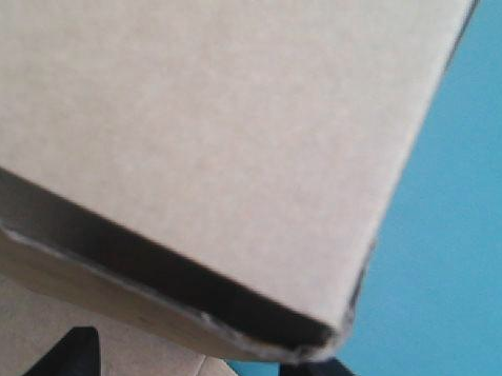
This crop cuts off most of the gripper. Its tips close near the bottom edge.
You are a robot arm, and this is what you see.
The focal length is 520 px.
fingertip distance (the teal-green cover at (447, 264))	20.6 cm
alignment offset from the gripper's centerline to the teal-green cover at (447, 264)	right by 13.7 cm; down by 4.2 cm
